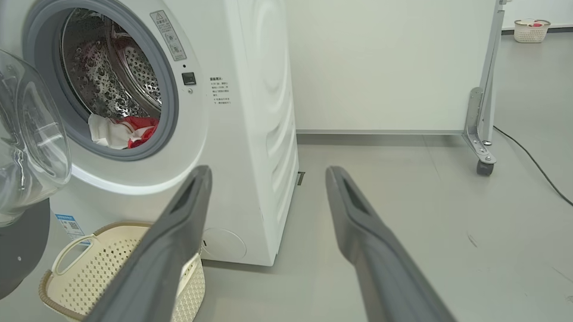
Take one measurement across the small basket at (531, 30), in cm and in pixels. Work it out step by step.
Real size ≈ 25.1 cm
Endpoints: (514, 30), (547, 30)
Size in pixels = 547 - 514 = 33 px
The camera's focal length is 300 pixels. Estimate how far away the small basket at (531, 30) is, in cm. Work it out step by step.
Depth = focal length · real size / size in pixels = 300 · 25.1 / 33 = 228.2 cm
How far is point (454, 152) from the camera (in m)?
1.063
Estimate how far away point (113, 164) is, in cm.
65.5
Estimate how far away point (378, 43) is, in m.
0.939
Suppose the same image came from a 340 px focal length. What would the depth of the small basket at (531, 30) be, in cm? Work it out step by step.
Depth = focal length · real size / size in pixels = 340 · 25.1 / 33 = 258.6 cm
